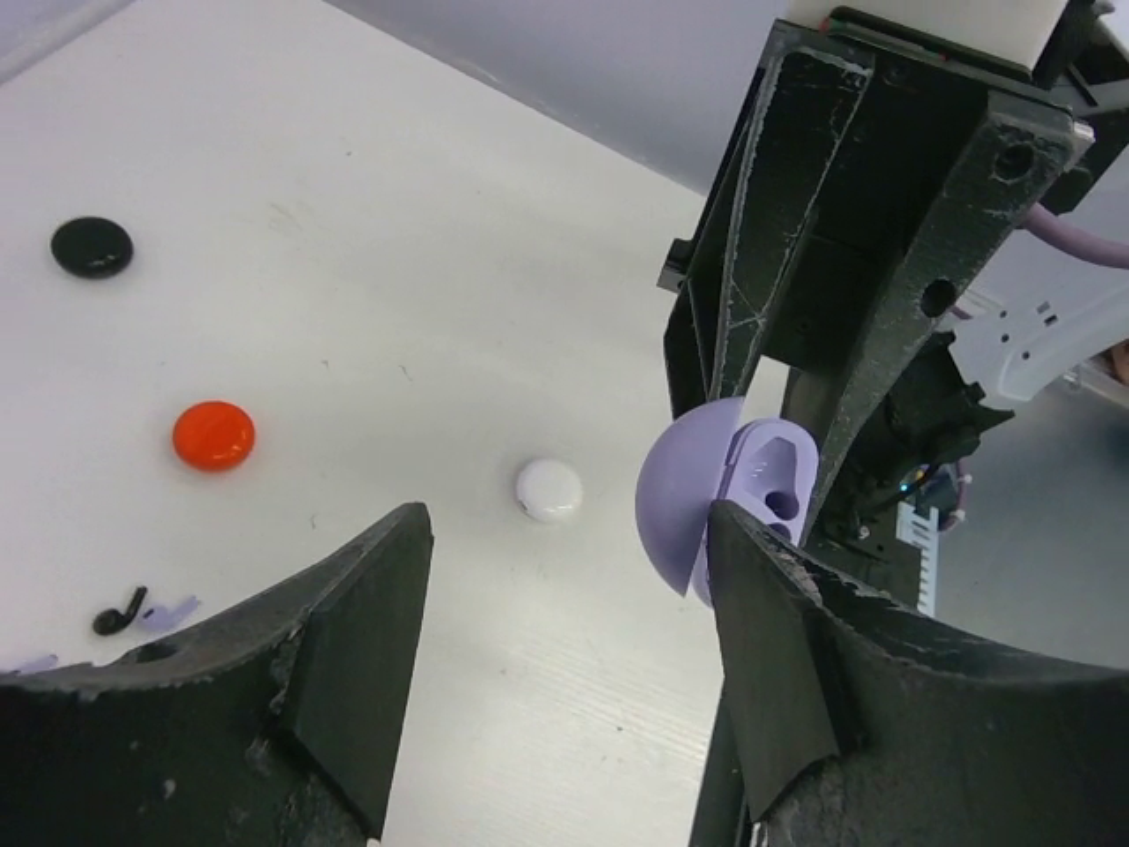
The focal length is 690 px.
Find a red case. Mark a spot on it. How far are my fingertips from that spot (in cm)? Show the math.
Where the fingertips would meet: pixel (564, 511), depth ≈ 14.9 cm
Red case: pixel (212, 436), depth ≈ 44.5 cm
Ahead = object depth - fingertip depth = 44.5 - 14.9 = 29.6 cm
Right of the fingertips ≈ -23.3 cm
Down from the fingertips ≈ -1.0 cm
Straight-line distance = √(ahead² + right² + down²) = √(29.6² + (-23.3)² + (-1.0)²) = 37.7 cm
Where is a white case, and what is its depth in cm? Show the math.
Pixel: (547, 489)
Edges: (515, 490), (583, 490)
Size in pixels = 583 - 515 = 68 px
Physical size ≈ 5.0 cm
Depth = focal length × physical size / size in pixels = 690 × 5.0 / 68 = 50.7 cm
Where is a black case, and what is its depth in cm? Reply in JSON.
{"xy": [90, 246], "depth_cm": 48.3}
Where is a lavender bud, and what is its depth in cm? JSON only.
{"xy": [168, 614], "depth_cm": 40.2}
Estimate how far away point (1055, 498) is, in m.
0.692
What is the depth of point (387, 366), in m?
0.529
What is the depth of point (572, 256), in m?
0.645
